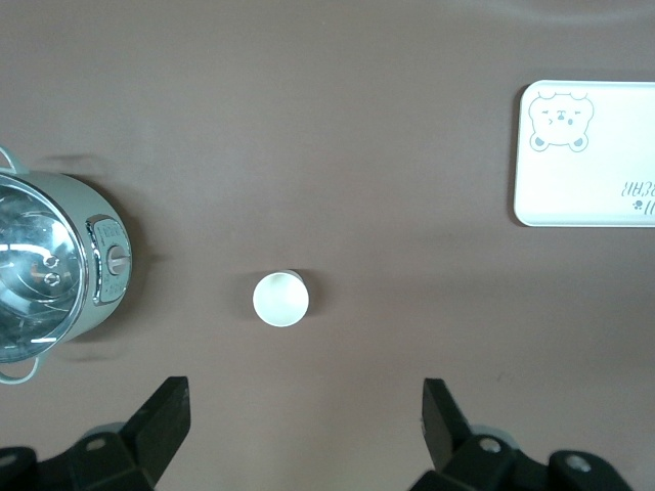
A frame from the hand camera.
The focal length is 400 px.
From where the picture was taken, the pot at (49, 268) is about 55.2 cm away.
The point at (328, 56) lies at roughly 59.0 cm from the camera.
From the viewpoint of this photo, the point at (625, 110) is 61.3 cm away.
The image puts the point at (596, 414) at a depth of 67.7 cm.
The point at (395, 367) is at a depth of 65.5 cm.
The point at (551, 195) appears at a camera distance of 62.2 cm.
